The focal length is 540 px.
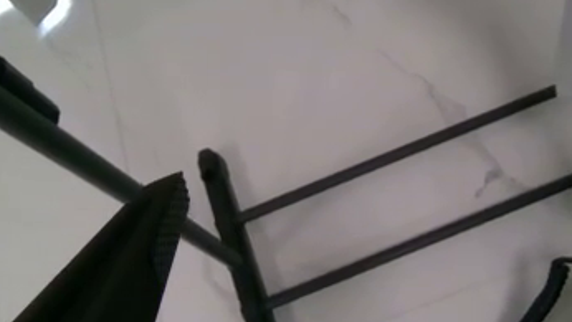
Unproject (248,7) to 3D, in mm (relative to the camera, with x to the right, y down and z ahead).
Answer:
(-64, -280, 1025)

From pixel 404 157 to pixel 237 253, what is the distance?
290 mm

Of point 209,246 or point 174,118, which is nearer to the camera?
point 209,246

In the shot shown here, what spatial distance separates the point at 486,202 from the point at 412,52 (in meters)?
0.290

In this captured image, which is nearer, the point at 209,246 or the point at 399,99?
the point at 209,246

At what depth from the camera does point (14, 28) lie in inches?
44.42

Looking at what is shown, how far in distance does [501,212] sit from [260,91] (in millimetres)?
445

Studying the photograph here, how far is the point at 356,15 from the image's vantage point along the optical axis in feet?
3.143

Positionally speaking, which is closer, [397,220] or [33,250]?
[397,220]

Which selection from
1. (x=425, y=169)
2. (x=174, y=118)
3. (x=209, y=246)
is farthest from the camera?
(x=174, y=118)

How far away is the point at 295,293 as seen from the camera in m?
0.781

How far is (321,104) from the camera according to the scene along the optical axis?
89.9cm

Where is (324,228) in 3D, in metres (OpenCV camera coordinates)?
(0.060, 0.103, 0.811)

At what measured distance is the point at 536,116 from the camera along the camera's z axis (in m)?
0.793

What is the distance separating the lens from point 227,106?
0.947 meters

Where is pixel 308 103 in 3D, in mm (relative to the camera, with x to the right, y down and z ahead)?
(40, -95, 907)

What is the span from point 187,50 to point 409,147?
0.451 meters

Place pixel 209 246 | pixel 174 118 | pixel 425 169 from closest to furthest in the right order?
1. pixel 209 246
2. pixel 425 169
3. pixel 174 118

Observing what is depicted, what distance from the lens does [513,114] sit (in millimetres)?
803

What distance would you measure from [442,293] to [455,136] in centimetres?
24.3

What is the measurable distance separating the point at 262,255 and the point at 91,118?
0.419 meters

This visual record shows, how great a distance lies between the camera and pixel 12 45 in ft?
3.678

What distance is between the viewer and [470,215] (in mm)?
759
